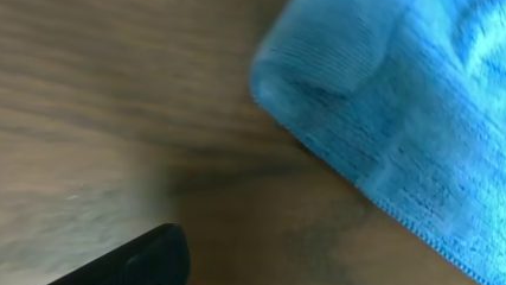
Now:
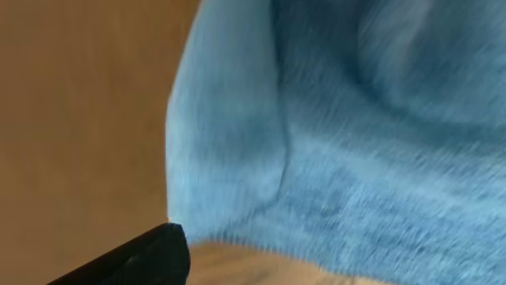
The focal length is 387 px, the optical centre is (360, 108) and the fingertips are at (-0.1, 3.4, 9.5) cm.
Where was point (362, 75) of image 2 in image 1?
[459, 41]
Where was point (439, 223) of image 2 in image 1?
[460, 188]
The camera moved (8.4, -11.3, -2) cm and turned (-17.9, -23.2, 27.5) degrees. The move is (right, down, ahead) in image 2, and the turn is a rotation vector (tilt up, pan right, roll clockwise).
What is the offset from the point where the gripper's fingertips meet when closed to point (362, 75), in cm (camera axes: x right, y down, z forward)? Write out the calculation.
In image 1: (459, 41)
Lens distortion: small
Corrected for the turn = (459, 41) rotated by (17.9, 23.2, -27.5) degrees = (584, -224)
Disparity in y = -224 - 75 = -299 px
Pixels from centre = -224 - 108 = -332 px
Depth = (focal length * move down - pixels from centre * move ahead) / disparity = (387 * (-11.3) - (-332) * (-2)) / (-299) = (-4373.1 - 664) / (-299) = -5037.1 / (-299) = 16.8 cm
Right of the camera = (x - centre x) * depth / focal length = (362 - 360) * 16.8 / 387 = 0.1 cm
Down from the camera = (y - centre y) * depth / focal length = (75 - 108) * 16.8 / 387 = -1.4 cm
From the fingertips = (right, down, depth) - fingertips = (0.1, -1.4, 16.8) - (-0.1, 3.4, 9.5) = (0.2, -4.8, 7.3) cm
Between the fingers? no
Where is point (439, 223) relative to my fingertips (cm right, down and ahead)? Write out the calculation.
In image 1: (460, 188)
Lens distortion: small
Corrected for the turn = (460, 188) rotated by (17.9, 23.2, -27.5) degrees = (657, -40)
Disparity in y = -40 - 223 = -263 px
Pixels from centre = -40 - 108 = -148 px
Depth = (focal length * move down - pixels from centre * move ahead) / disparity = (387 * (-11.3) - (-148) * (-2)) / (-263) = (-4373.1 - 296) / (-263) = -4669.1 / (-263) = 17.8 cm
Right of the camera = (x - centre x) * depth / focal length = (439 - 360) * 17.8 / 387 = 3.6 cm
Down from the camera = (y - centre y) * depth / focal length = (223 - 108) * 17.8 / 387 = 5.3 cm
From the fingertips = (right, down, depth) - fingertips = (3.6, 5.3, 17.8) - (-0.1, 3.4, 9.5) = (3.7, 1.9, 8.3) cm
Between the fingers? no
